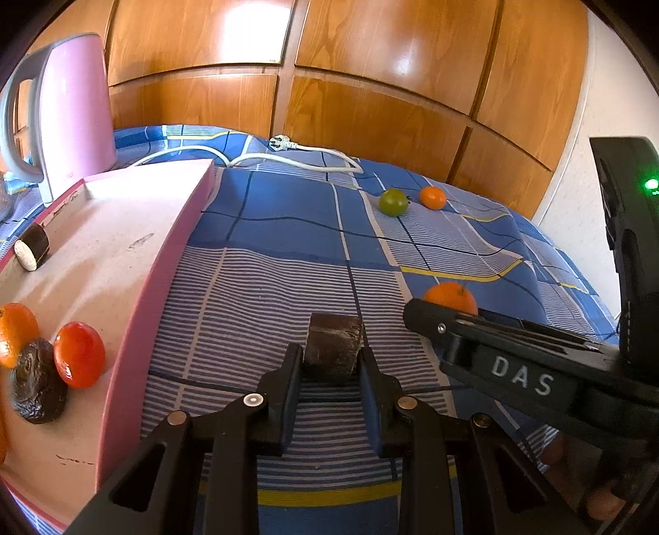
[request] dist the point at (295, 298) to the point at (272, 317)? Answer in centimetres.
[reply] 2.1cm
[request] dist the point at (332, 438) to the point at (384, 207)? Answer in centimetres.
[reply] 24.4cm
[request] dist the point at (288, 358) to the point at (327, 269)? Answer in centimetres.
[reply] 9.1cm
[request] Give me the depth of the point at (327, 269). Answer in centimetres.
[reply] 18.2cm
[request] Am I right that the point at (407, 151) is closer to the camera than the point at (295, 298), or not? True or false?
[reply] False
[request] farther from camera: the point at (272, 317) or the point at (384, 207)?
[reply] The point at (384, 207)
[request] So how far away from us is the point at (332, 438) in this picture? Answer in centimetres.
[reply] 9.3cm
